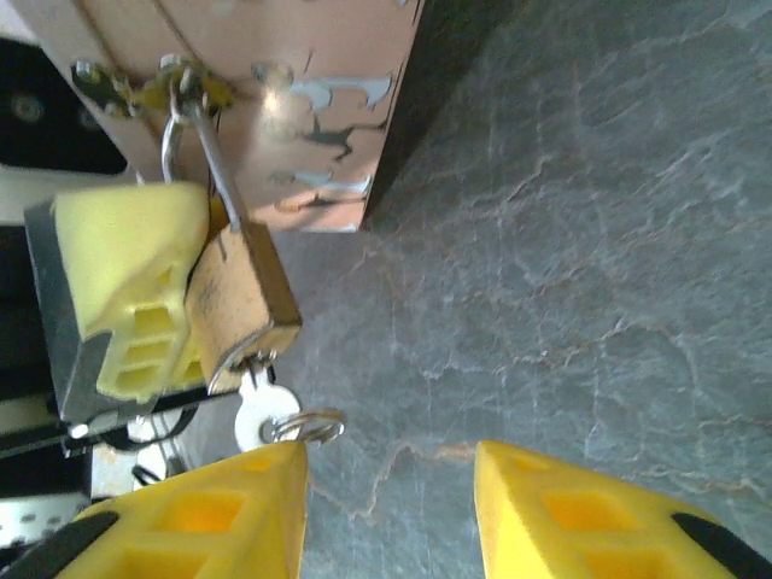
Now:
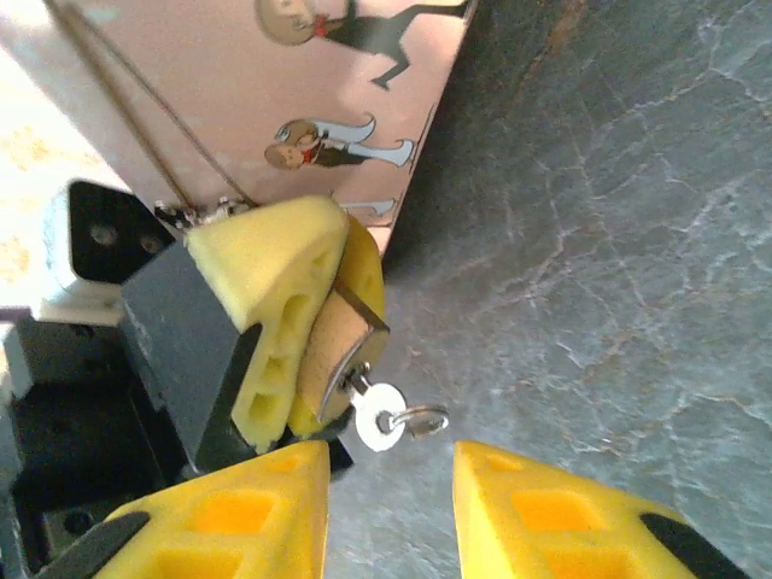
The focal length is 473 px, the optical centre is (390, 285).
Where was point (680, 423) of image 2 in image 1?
[612, 345]
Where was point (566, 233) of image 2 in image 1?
[546, 158]
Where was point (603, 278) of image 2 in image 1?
[573, 207]
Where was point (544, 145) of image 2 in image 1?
[543, 64]
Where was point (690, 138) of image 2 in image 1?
[688, 84]
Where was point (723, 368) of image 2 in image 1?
[661, 302]
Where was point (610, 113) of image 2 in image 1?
[618, 43]
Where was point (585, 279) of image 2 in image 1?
[555, 205]
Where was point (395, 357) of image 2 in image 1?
[350, 256]
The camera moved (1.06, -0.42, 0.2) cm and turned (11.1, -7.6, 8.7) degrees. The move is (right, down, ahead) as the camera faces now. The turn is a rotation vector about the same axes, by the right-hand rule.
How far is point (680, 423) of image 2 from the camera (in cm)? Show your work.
In image 1: (612, 345)
Lens distortion: small
With the camera's turn undone = (612, 345) rotated by (-11.1, 7.6, -8.7) degrees = (720, 406)
Shift in x = 720 − 680 = 40 px
Pixels from centre = 720 − 390 = 330 px
Depth = (focal length × move right − pixels from centre × move ahead) ÷ shift = (473 × 1.06 − 330 × 0.2) ÷ 40 = (501.38 − 66) ÷ 40 = 435.38 ÷ 40 = 10.9 cm
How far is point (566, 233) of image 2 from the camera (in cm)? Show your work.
In image 1: (546, 158)
Lens distortion: small
With the camera's turn undone = (546, 158) rotated by (-11.1, 7.6, -8.7) degrees = (597, 221)
Shift in x = 597 − 566 = 31 px
Pixels from centre = 597 − 390 = 207 px
Depth = (focal length × move right − pixels from centre × move ahead) ÷ shift = (473 × 1.06 − 207 × 0.2) ÷ 31 = (501.38 − 41.4) ÷ 31 = 459.98 ÷ 31 = 14.8 cm
